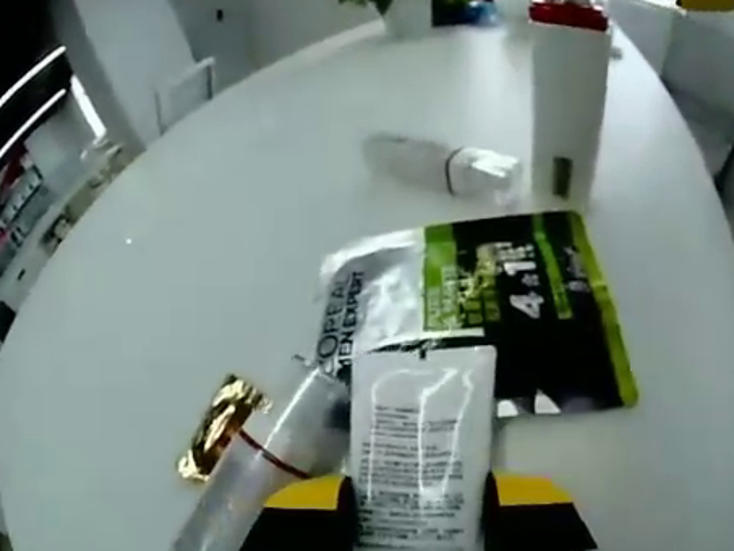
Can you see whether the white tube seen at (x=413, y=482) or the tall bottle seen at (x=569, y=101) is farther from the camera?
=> the tall bottle
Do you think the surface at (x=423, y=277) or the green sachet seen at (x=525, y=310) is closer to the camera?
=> the green sachet seen at (x=525, y=310)
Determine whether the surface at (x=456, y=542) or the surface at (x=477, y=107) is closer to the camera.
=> the surface at (x=456, y=542)
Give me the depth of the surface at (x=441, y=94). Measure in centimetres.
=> approximately 37 cm
